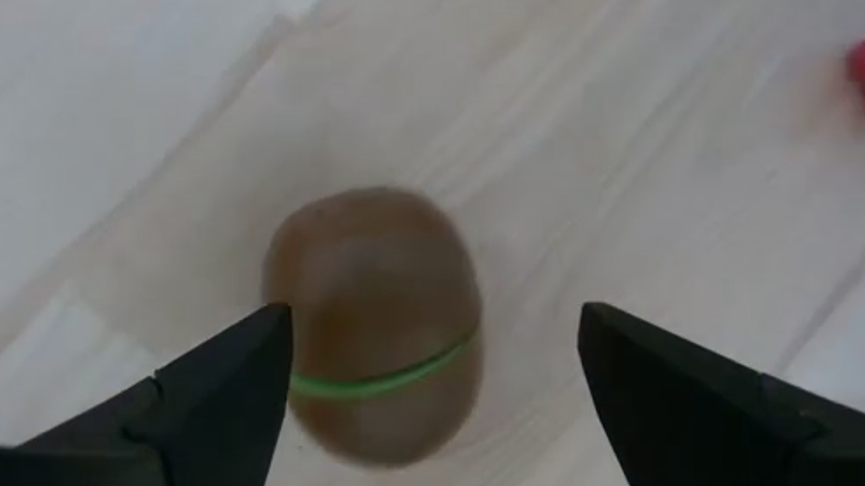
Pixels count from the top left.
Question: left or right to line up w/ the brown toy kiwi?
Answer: left

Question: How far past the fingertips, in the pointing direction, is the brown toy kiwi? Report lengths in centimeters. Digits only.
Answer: 1.6

